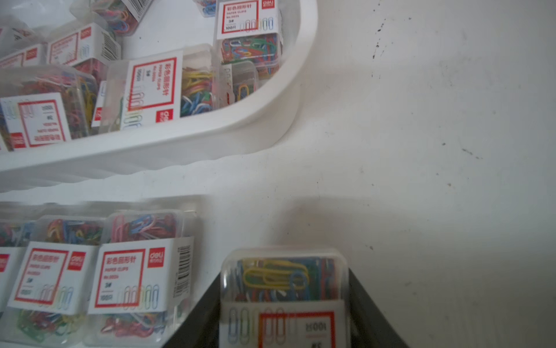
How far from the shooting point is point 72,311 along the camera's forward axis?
0.111 metres

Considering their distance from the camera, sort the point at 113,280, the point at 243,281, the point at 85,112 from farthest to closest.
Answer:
1. the point at 85,112
2. the point at 113,280
3. the point at 243,281

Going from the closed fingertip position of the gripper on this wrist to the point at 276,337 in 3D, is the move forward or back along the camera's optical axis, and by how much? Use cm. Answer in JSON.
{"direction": "back", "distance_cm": 2.9}

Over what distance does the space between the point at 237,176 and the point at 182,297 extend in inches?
3.09

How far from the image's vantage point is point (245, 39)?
0.150m

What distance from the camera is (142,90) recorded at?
4.57 inches

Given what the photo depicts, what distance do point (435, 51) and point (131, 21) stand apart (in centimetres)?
28.2

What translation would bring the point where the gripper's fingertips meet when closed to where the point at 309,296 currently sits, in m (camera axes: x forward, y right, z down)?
(-0.026, 0.009, -0.009)

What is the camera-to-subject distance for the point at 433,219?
123 millimetres

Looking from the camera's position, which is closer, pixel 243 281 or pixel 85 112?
pixel 243 281

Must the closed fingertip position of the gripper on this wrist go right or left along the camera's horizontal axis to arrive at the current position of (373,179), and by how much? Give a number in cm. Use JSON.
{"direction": "right", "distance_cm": 6.2}

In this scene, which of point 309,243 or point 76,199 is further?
point 76,199

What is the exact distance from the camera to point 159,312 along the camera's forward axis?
0.106m

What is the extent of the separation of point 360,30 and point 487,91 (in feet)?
0.350

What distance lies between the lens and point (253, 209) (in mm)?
138

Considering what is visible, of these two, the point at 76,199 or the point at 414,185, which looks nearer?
the point at 414,185

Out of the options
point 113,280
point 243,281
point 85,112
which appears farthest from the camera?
point 85,112

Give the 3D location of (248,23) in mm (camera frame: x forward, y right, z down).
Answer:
(152, -27, -107)

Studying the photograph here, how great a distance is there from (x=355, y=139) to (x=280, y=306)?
0.114 meters

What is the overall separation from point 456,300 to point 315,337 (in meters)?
0.099

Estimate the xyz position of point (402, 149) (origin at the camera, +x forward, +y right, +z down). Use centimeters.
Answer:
(13.7, 8.4, -1.4)

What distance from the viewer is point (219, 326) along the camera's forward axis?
2.70 inches

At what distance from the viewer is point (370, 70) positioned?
15.9 cm

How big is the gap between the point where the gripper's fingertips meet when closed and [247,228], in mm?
49

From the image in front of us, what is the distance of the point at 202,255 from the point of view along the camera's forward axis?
0.438ft

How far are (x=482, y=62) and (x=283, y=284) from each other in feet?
0.680

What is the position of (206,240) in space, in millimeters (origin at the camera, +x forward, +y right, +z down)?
(136, -53, 46)
